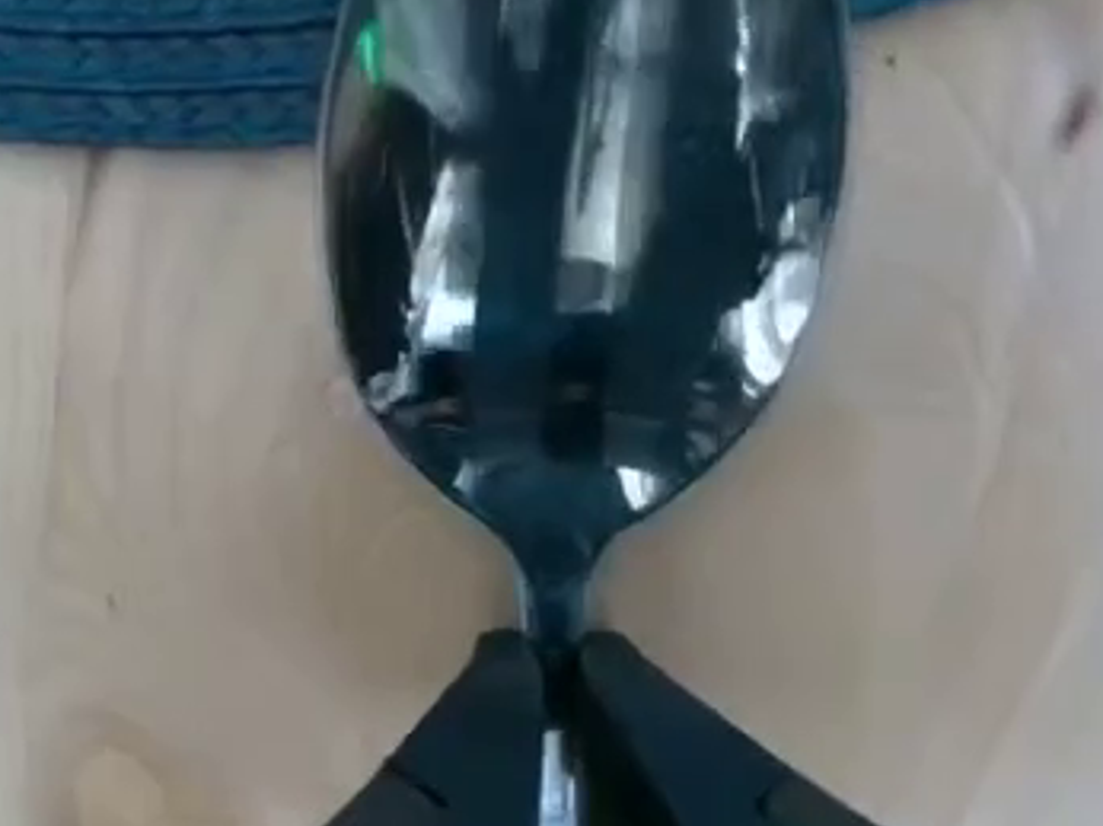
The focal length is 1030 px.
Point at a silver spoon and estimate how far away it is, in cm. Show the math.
Pixel: (584, 129)
Endpoints: (339, 317), (808, 317)
Size in the image = 808 − 339 = 469 px
Real size ≈ 3.9 cm
Depth = focal length × real size / size in the image = 1030 × 3.9 / 469 = 8.6 cm
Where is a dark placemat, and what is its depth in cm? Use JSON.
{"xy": [74, 30], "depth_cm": 8.8}
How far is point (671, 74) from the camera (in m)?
0.082
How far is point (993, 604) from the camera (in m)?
0.091
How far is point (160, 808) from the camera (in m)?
0.102
